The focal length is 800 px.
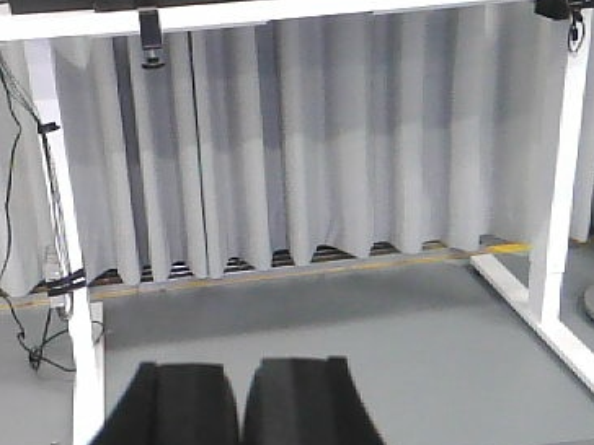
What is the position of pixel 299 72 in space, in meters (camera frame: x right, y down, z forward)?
(0.004, -0.367, 1.961)

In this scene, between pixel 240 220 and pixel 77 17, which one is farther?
pixel 240 220

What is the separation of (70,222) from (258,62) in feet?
2.20

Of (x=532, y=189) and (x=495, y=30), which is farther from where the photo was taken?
(x=532, y=189)

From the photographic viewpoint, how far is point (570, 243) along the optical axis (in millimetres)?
2323

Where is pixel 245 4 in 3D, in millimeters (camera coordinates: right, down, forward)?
(-78, -330, 1204)

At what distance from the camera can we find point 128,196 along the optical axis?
78.34 inches

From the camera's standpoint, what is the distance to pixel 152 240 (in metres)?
2.04

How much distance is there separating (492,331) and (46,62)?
116.3 centimetres

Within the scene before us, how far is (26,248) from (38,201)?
0.464 ft

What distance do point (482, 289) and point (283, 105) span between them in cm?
69.2

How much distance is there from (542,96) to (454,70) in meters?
0.24

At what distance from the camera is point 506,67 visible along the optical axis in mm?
2108

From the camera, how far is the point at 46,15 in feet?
3.87

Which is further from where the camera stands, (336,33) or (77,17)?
(336,33)

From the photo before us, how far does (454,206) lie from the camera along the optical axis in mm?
2213

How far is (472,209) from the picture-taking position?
2.21m

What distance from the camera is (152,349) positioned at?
1859 mm

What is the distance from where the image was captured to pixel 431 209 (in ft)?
7.30

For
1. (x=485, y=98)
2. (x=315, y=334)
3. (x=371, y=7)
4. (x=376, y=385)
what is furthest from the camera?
(x=485, y=98)

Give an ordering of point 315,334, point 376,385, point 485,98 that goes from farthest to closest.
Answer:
1. point 485,98
2. point 315,334
3. point 376,385

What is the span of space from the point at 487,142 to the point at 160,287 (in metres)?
0.94

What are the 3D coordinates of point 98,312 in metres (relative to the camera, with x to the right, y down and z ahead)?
(-0.494, 0.224, 1.972)
